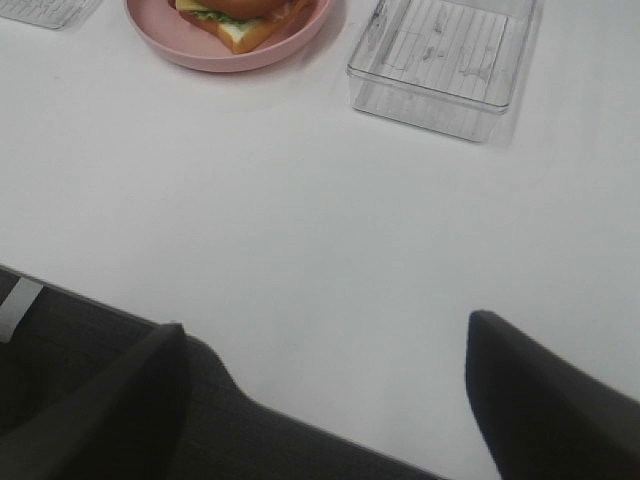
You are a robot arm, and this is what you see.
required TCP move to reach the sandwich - left 6 centimetres, up 8 centimetres and forward 40 centimetres
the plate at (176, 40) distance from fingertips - 44 centimetres
